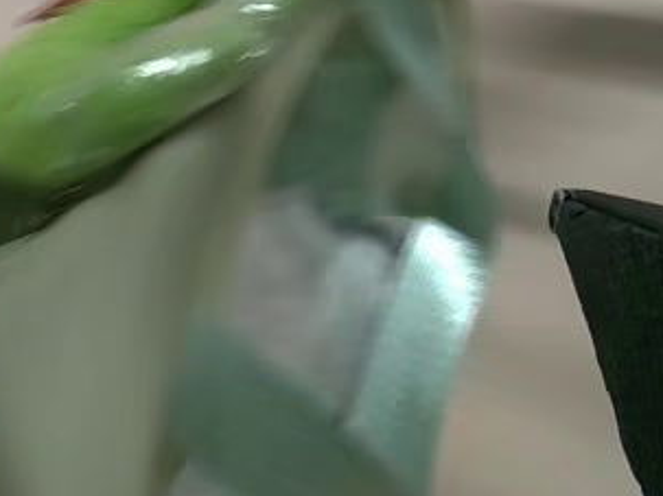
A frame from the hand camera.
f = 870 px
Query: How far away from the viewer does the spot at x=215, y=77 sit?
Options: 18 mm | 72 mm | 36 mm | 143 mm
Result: 143 mm
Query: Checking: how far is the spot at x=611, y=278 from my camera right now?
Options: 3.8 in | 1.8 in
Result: 3.8 in
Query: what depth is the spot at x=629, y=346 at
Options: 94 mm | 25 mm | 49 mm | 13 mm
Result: 94 mm
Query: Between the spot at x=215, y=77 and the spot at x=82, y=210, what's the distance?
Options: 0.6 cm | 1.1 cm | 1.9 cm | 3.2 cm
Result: 3.2 cm
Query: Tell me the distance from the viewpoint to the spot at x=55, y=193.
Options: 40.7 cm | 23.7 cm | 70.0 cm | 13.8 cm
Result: 13.8 cm
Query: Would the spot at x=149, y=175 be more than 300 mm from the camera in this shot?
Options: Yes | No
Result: No
